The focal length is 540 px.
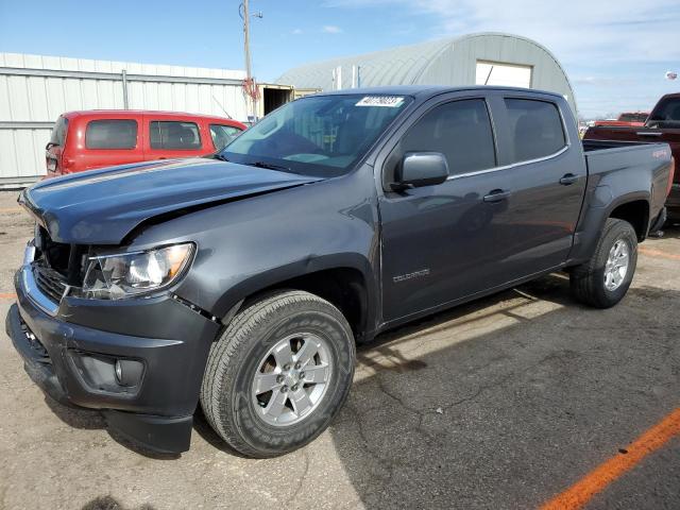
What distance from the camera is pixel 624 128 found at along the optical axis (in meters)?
7.04

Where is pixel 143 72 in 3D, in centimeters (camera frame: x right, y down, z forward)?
(-492, -457, 1346)

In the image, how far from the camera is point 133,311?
6.98 feet

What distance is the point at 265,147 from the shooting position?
356 cm

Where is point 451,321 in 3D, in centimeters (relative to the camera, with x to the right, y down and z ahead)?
(91, 54, 439)

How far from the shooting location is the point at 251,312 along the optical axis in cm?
242

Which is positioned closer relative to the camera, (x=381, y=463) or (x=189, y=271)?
(x=189, y=271)

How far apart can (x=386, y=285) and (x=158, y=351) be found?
1306 millimetres

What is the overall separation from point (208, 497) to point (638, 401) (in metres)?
2.50

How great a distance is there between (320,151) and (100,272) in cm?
149

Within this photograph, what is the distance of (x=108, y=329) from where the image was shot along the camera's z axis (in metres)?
2.17

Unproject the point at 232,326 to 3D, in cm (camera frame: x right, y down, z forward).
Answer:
(-48, 32, 238)

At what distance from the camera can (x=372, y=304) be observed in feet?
9.64

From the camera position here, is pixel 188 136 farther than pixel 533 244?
Yes

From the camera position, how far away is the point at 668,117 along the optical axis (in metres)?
8.93

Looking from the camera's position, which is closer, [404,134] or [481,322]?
[404,134]

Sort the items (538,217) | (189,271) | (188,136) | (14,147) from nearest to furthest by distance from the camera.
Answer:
1. (189,271)
2. (538,217)
3. (188,136)
4. (14,147)

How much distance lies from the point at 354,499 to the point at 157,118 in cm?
754

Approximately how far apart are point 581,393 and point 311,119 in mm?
2431

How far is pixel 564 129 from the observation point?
4203 mm

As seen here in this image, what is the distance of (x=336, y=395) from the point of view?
2758mm

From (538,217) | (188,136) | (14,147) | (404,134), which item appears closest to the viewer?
(404,134)

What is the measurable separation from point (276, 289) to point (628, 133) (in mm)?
6204
